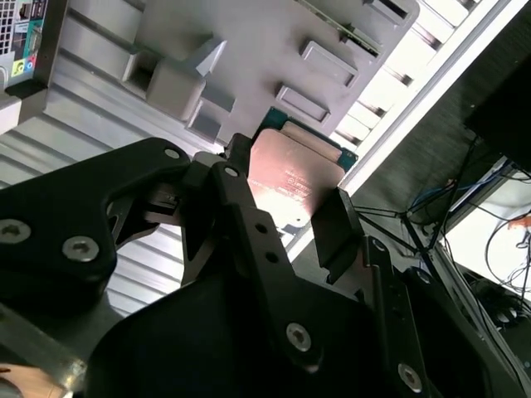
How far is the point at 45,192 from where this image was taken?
70 millimetres

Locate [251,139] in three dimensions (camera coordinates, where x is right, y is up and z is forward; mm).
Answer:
(-5, 25, 141)

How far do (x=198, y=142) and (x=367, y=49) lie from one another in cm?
19.9

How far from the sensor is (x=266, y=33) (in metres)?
0.306

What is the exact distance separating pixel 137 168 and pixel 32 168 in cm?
39.7

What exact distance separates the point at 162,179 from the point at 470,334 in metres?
0.099

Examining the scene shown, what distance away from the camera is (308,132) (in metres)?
0.136

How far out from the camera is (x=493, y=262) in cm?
140.1

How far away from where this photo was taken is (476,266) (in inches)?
55.80

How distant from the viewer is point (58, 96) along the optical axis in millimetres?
350

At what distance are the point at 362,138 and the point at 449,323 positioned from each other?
0.298 metres

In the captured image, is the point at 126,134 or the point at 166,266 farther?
the point at 166,266

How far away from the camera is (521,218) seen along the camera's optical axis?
1.265 m

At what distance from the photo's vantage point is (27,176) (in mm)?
406

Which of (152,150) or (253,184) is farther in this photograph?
(253,184)

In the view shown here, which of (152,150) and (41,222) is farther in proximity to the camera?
(152,150)

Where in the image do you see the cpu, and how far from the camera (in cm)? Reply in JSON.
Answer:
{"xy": [292, 175], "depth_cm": 14.4}

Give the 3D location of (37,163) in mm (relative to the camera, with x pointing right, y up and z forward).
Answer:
(-275, 41, 395)
